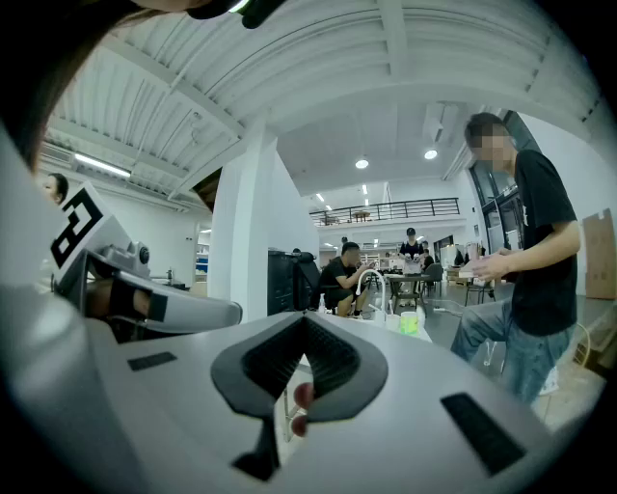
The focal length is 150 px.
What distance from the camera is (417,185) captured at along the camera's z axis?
559.8 cm

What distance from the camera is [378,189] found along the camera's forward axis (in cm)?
717.9

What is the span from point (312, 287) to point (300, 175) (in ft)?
21.836

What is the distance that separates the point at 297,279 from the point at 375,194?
735.2cm

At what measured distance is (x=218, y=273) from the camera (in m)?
1.600

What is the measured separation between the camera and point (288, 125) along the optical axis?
1347 mm

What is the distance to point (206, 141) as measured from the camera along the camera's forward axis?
5.343 ft

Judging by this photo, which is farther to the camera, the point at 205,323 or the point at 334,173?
the point at 334,173

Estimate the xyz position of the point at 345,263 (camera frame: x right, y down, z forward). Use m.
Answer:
(0.490, 0.265, 1.820)

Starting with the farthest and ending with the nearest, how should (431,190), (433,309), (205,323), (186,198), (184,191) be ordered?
(431,190), (186,198), (184,191), (433,309), (205,323)

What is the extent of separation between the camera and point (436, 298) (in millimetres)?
2564

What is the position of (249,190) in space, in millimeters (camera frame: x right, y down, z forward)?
(-508, -460, 1177)

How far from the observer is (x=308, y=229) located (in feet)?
14.269

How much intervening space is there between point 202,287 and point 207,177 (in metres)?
2.149

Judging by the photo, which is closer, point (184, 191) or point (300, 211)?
point (184, 191)

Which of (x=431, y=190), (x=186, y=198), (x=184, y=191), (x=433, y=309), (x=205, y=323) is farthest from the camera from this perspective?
(x=431, y=190)

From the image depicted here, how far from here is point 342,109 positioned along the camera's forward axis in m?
1.127

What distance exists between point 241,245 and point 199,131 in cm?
185.2

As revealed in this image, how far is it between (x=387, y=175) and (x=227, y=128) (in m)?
6.885

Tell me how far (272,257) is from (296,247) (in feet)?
6.345

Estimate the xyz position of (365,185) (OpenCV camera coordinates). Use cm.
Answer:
(315.5, -310.9, 723.7)

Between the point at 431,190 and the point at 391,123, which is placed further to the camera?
the point at 431,190

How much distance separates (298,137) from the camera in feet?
16.007
